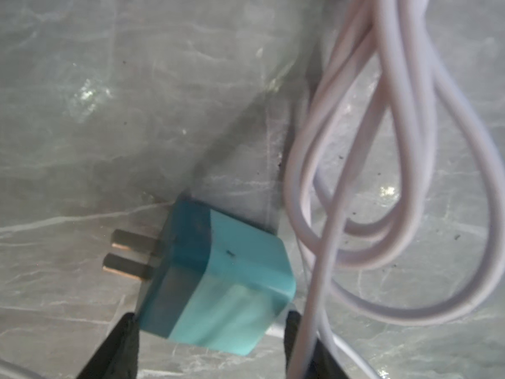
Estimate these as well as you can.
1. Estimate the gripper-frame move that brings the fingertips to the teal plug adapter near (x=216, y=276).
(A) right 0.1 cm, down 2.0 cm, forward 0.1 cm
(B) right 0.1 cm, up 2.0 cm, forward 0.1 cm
B
